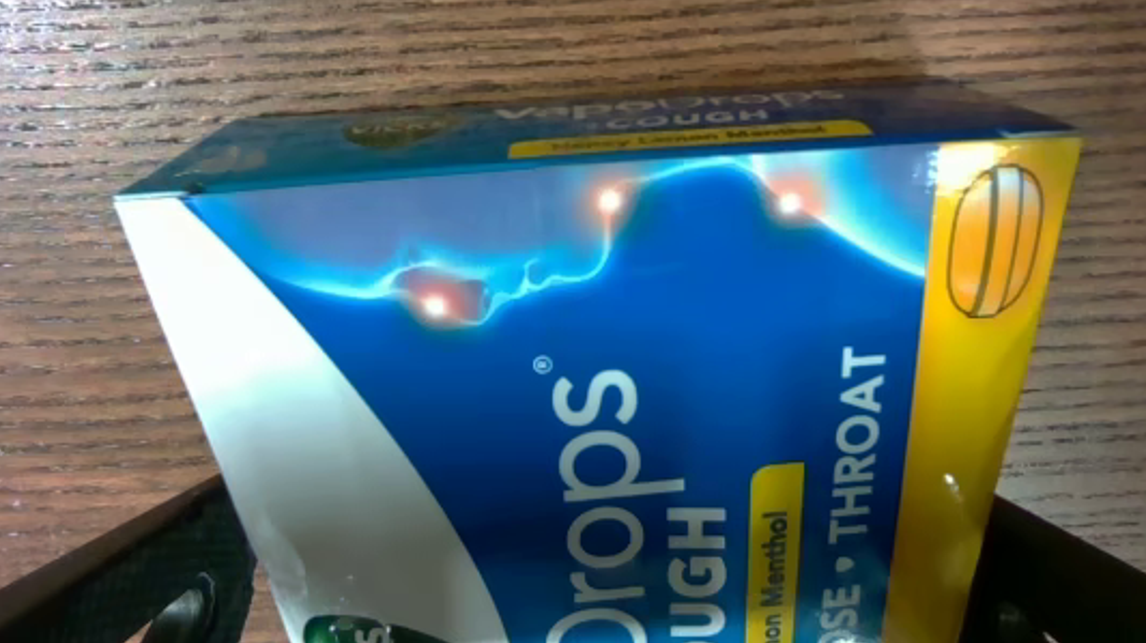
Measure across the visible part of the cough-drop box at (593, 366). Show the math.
Real span ≈ 7.8 cm
Endpoints: (181, 366), (1026, 366)
Span in pixels = 1026 − 181 = 845 px
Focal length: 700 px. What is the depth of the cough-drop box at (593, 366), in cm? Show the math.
Depth = focal length × real span ÷ span in pixels = 700 × 7.8 ÷ 845 = 6.5 cm
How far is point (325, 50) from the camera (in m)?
0.08
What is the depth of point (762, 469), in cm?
6.8
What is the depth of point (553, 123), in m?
0.07
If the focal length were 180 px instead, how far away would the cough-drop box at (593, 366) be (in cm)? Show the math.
Depth = focal length × real span ÷ span in pixels = 180 × 7.8 ÷ 845 = 1.7 cm
